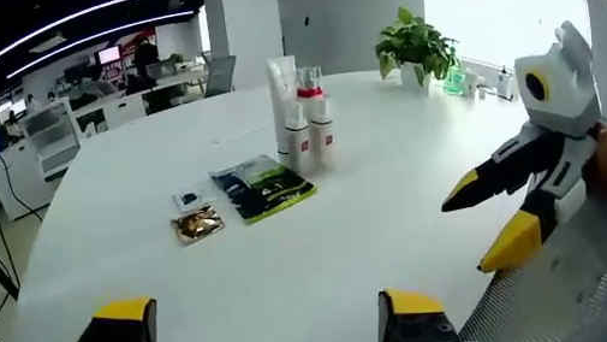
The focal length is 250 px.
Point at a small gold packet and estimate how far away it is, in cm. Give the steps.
Pixel: (201, 222)
Edges: (177, 233), (218, 215)
Apparent size = √((218 - 177)² + (233 - 215)²) = 45 px
True size ≈ 6.1 cm
Depth = focal length · true size / apparent size = 250 · 6.1 / 45 = 33.9 cm
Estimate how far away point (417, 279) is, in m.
0.21
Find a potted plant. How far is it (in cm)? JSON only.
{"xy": [412, 47], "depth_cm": 81.3}
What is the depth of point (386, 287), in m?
0.21
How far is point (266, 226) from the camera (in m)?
0.31
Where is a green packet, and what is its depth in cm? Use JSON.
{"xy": [260, 186], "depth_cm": 38.5}
